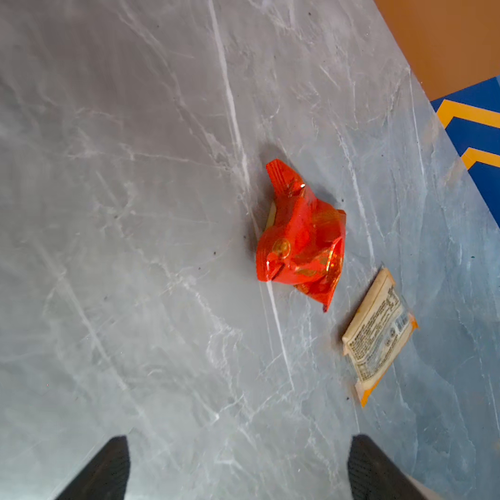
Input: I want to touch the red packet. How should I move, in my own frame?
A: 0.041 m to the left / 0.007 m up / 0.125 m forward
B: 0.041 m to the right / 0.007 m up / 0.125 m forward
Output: B: 0.041 m to the right / 0.007 m up / 0.125 m forward
